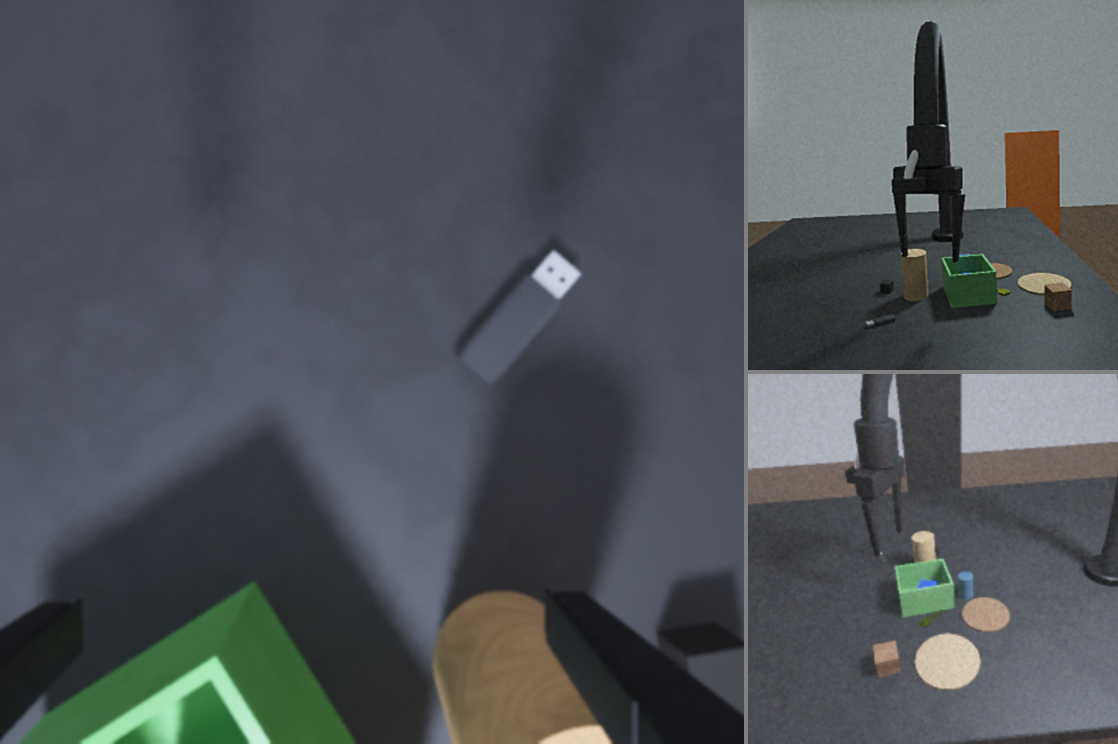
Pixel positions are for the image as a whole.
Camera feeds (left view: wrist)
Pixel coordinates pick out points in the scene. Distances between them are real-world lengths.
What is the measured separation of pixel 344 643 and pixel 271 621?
2.7 cm

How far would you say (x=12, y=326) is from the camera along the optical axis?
0.215m

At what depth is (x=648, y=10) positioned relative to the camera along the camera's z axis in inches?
8.81

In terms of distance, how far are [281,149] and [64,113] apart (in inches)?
3.02

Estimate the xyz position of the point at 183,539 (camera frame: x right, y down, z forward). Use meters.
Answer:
(-0.065, 0.057, 0.215)

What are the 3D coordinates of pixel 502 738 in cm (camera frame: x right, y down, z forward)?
(2.9, 8.1, 14.1)

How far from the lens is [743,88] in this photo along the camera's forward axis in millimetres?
224

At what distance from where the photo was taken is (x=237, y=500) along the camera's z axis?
0.216 metres

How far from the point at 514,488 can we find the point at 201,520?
108 mm

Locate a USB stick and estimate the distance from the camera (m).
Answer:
[515,319], 0.211 m

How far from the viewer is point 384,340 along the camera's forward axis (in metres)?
0.219

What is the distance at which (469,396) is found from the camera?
0.718ft

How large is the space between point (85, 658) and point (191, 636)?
4.9 cm

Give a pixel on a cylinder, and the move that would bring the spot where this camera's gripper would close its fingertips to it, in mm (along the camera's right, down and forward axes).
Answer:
(506, 677), offset (45, 30, 40)

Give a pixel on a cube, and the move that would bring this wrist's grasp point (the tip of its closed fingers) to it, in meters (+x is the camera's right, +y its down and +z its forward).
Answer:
(716,661), offset (0.118, 0.042, 0.078)

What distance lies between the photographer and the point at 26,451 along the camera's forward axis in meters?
0.214

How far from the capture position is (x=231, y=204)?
0.716 ft
